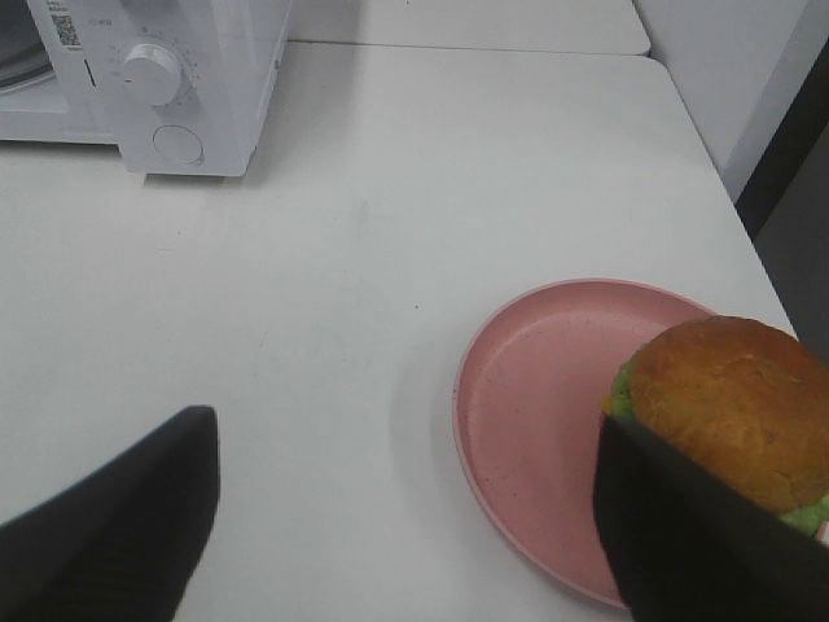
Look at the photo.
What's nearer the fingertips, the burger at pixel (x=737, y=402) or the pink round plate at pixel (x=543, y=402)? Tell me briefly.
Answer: Go with the burger.
